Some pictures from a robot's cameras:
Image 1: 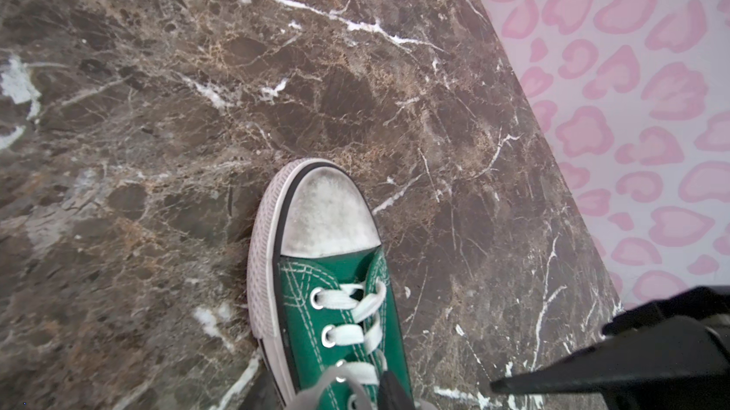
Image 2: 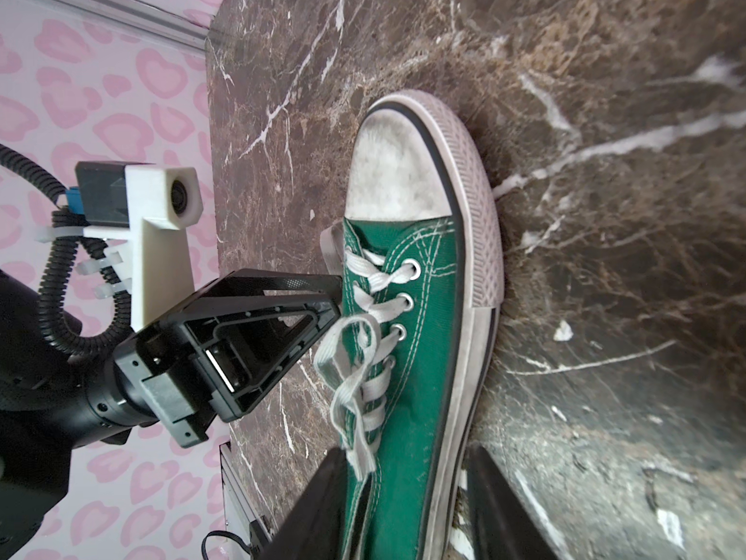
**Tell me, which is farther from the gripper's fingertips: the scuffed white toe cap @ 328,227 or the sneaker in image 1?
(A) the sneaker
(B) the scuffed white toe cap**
B

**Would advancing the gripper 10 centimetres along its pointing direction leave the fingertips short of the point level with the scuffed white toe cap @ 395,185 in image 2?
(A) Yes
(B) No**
B

